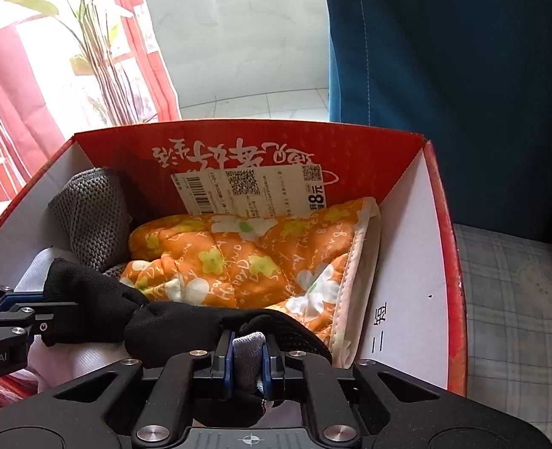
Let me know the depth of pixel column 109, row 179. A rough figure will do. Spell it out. nine inches
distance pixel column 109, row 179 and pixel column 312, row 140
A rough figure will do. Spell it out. seven inches
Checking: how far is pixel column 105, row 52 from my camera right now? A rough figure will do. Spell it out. twenty-three inches
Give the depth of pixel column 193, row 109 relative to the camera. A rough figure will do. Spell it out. seventy-one inches
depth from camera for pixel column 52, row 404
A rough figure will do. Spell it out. two inches
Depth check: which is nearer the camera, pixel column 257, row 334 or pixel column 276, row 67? pixel column 257, row 334
